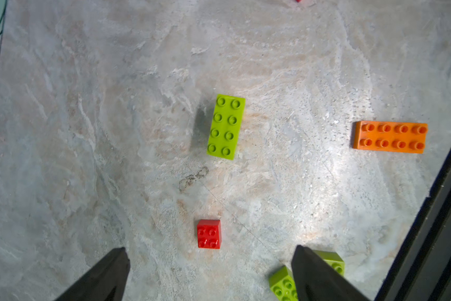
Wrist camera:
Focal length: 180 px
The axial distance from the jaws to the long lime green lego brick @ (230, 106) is 13 cm.
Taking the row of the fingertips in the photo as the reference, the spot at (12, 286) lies below it.
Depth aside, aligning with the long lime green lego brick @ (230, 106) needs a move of 2 cm to the right and 5 cm up.
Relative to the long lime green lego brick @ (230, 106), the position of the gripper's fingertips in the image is lower.
